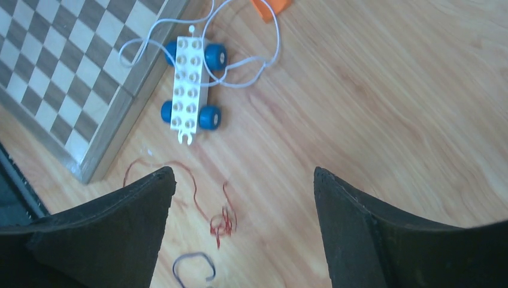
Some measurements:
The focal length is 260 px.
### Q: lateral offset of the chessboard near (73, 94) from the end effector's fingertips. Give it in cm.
Left by 21.5 centimetres.

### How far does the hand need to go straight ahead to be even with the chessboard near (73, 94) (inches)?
6.5 inches.

